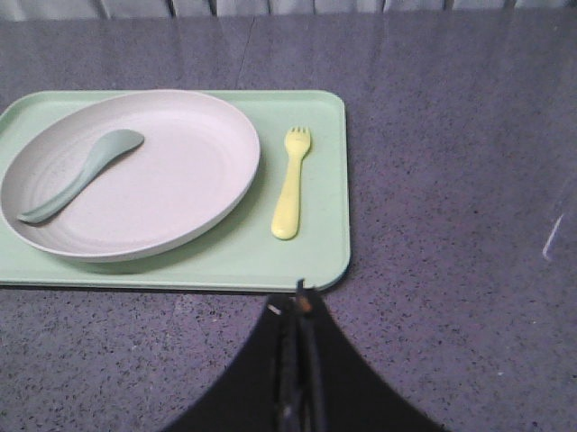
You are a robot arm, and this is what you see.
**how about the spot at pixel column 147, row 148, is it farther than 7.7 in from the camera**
Yes.

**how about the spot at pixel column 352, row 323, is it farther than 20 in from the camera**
No.

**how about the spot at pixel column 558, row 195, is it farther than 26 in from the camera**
No.

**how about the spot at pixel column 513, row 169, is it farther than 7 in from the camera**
Yes.

